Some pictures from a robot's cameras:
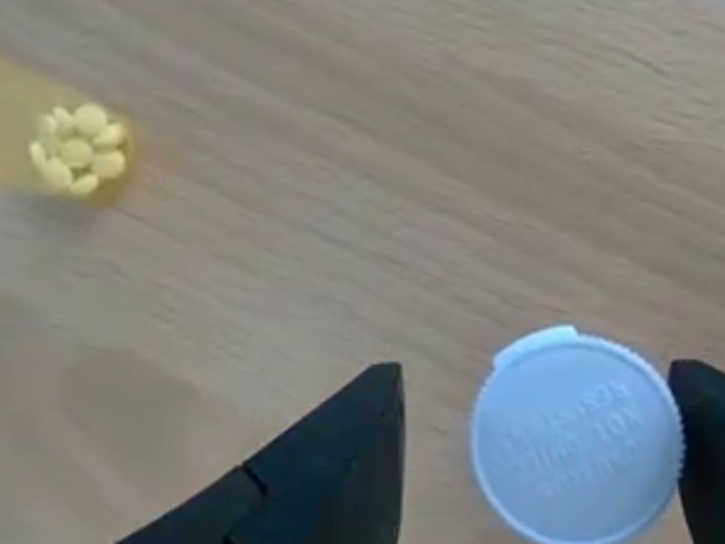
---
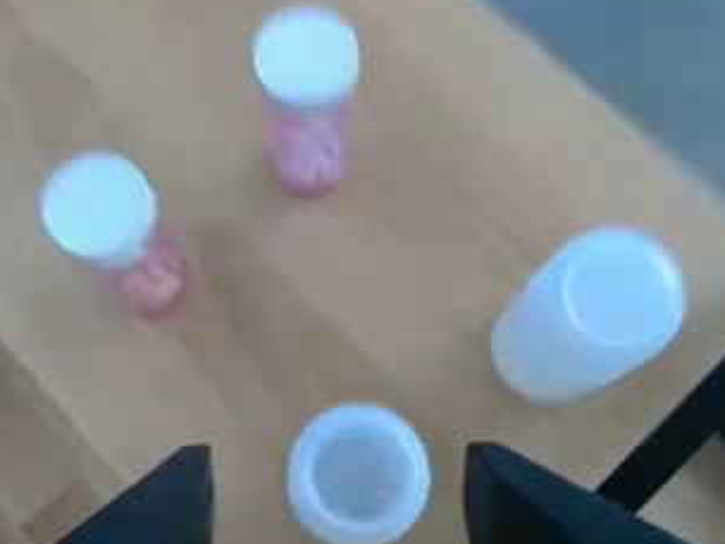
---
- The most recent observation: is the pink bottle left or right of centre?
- left
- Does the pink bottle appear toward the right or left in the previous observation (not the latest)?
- right
